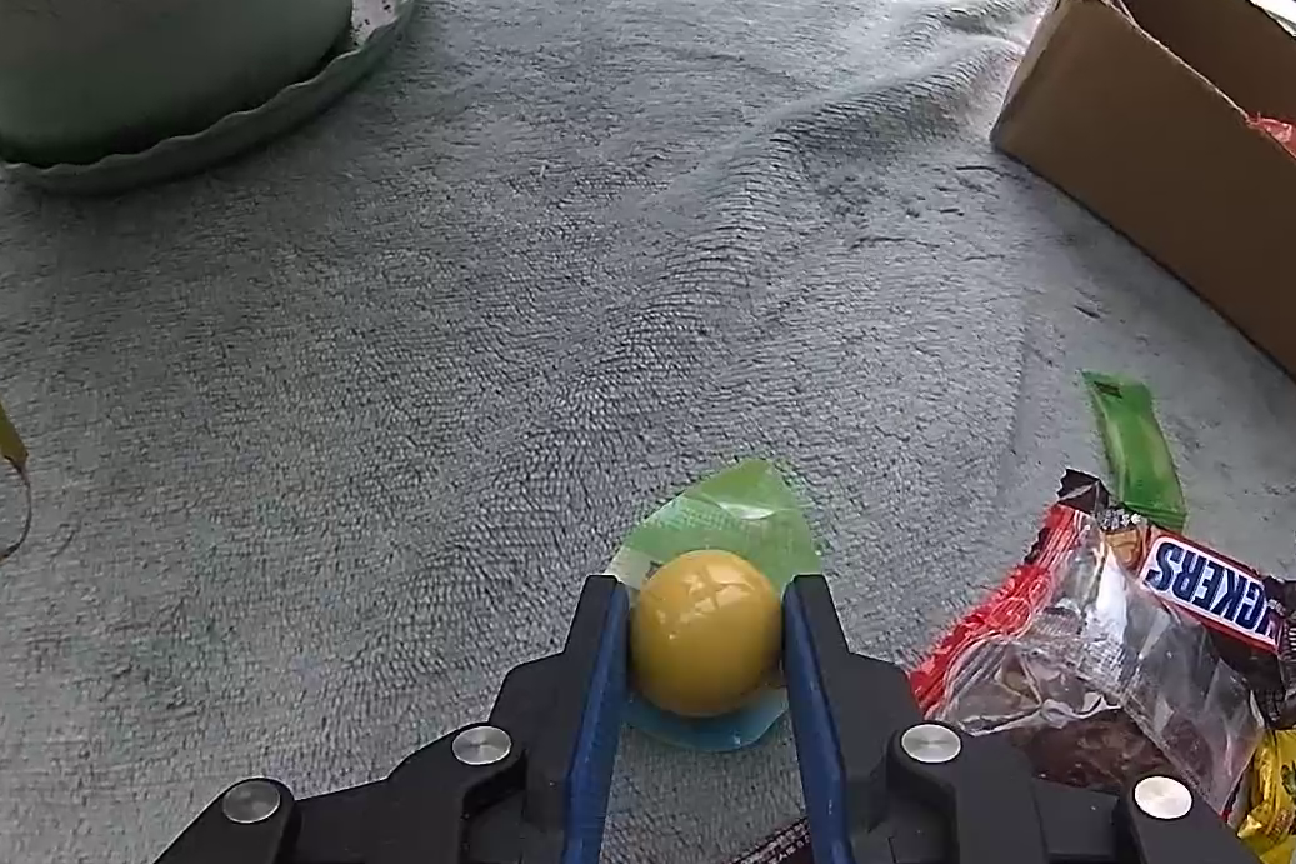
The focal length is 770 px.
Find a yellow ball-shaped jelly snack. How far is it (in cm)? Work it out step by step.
Location: (709, 610)
Edge pixels: (705, 550), (705, 717)
Apparent size = 717 - 550 = 167 px
Physical size ~ 2.6 cm
Distance from the camera = focal length * physical size / apparent size = 770 * 2.6 / 167 = 12.0 cm
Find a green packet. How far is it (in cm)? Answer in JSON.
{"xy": [1132, 442], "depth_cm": 16.7}
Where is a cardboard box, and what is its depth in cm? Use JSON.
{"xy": [1132, 98], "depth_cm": 18.0}
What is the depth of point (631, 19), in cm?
21.8
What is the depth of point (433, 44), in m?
0.194
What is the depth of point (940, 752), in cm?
7.4
